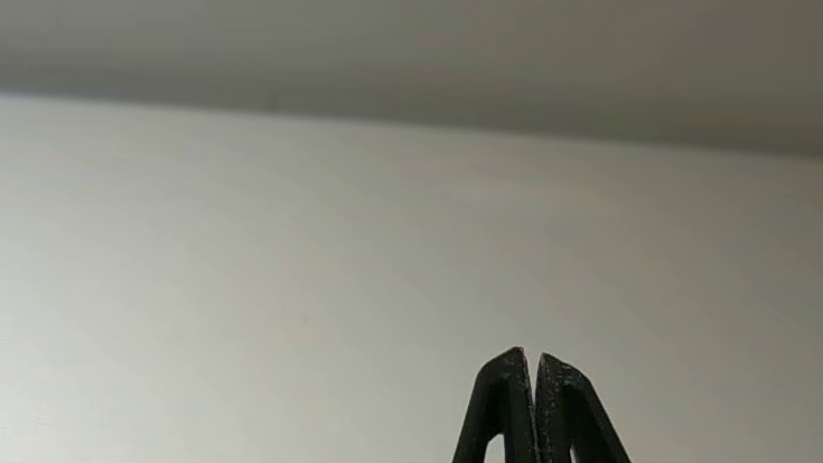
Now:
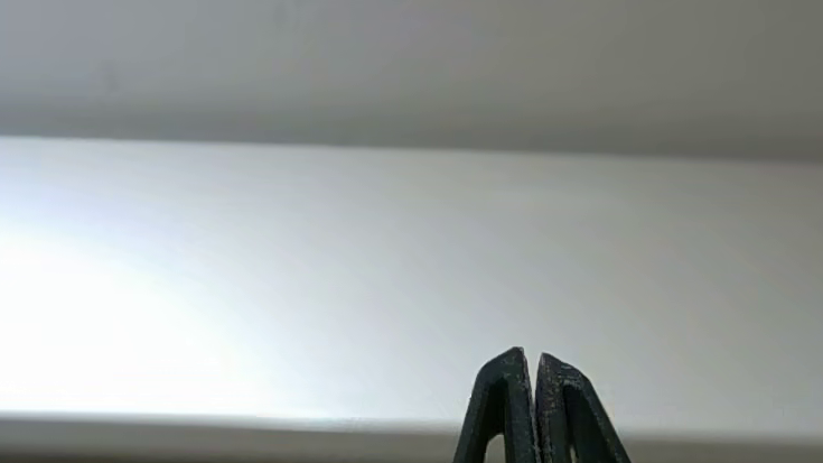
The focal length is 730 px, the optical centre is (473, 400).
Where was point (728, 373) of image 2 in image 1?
[720, 424]
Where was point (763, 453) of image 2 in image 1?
out of view
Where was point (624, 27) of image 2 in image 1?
out of view
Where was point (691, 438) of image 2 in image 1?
out of view
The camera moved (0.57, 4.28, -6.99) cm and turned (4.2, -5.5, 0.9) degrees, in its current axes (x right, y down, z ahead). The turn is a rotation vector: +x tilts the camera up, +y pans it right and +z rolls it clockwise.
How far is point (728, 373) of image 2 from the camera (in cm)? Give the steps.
Same point in image 1: (720, 424)
Lens distortion: small
With the camera's turn undone = (720, 424) rotated by (-4.2, 5.5, -0.9) degrees = (803, 475)
Shift in y = 475 − 373 = 102 px
Pixels from centre = 475 − 400 = 75 px
Depth = (focal length × move down − pixels from centre × move ahead) / shift = (730 × 4.28 − 75 × (-6.99)) / 102 = (3124.4 − (-524.25)) / 102 = 3648.65 / 102 = 35.8 cm
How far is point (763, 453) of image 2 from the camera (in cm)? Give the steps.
Same point in image 1: out of view, so can't triangulate
Depth by eye ≈ 34.0 cm
